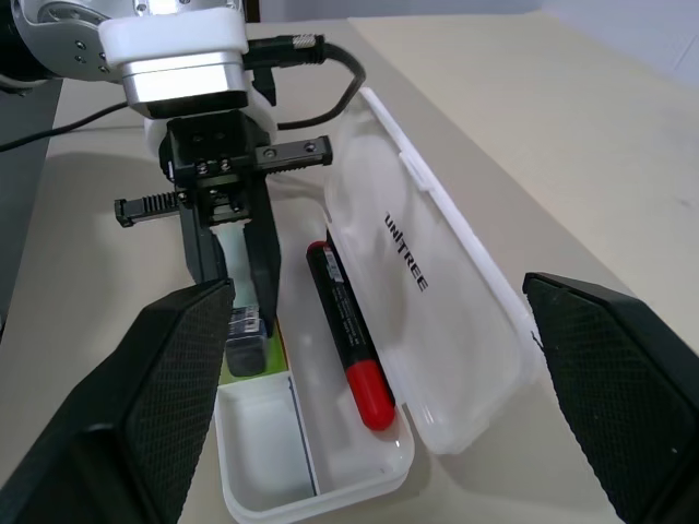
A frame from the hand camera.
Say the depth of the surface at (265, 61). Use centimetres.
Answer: ~17.6 centimetres
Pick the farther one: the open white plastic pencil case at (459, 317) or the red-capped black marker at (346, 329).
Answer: The red-capped black marker
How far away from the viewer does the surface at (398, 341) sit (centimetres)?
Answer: ~22.3 centimetres
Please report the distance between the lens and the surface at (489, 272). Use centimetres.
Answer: ~15.0 centimetres
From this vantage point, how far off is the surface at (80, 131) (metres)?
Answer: ~0.367 metres
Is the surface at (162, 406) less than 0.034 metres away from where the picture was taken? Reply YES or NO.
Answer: NO
